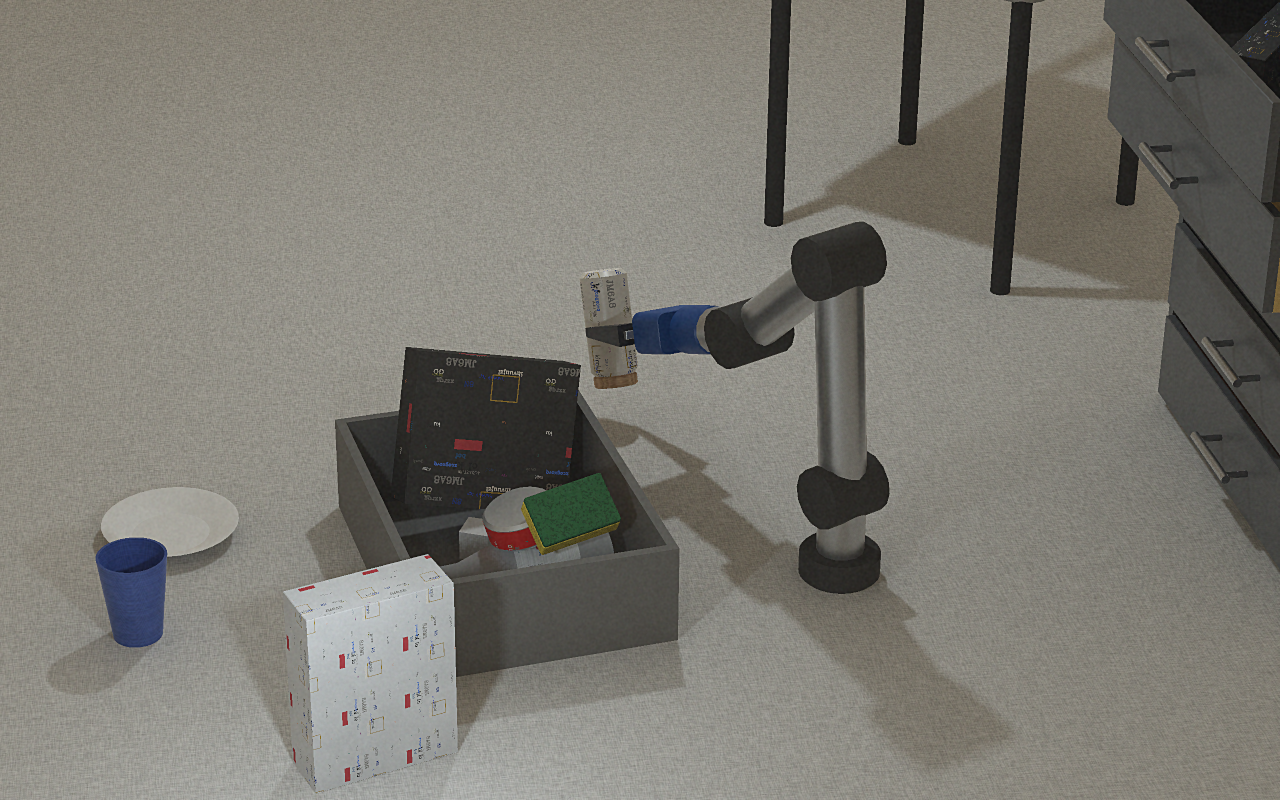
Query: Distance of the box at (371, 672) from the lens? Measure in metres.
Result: 2.90
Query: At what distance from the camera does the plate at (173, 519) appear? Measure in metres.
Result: 3.41
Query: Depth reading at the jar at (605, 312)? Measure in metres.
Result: 3.56
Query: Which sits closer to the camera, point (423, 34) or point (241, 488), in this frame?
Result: point (241, 488)
